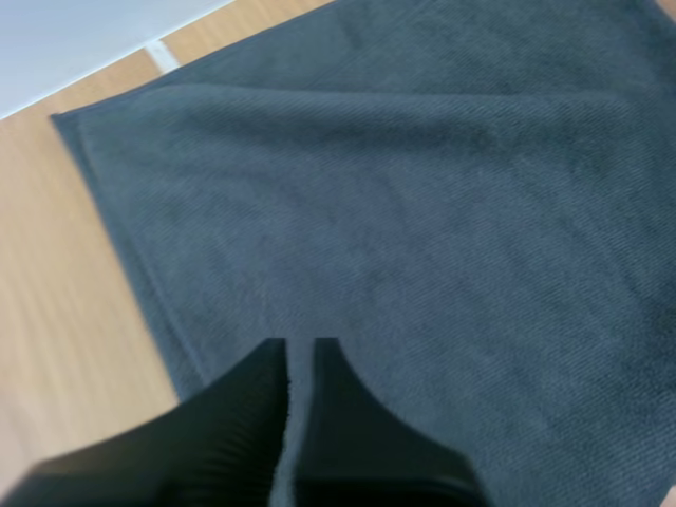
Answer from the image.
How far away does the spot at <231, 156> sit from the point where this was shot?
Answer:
about 24.3 cm
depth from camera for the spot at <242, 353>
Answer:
about 22.1 cm
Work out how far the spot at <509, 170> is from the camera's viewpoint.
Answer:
about 24.5 cm
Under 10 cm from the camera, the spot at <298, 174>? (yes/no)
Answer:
no
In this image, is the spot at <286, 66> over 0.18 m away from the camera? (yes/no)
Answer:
yes
